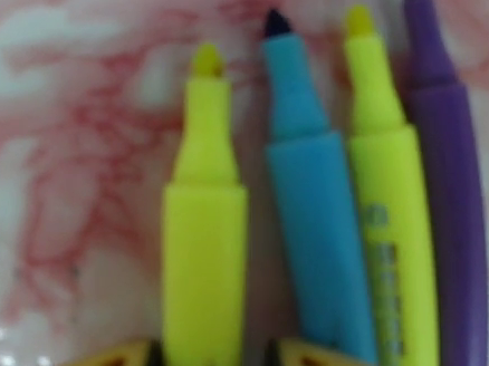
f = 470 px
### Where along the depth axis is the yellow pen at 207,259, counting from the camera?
8.2 centimeters.

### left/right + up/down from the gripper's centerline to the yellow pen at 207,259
0.4 centimeters to the left, 2.7 centimeters up.

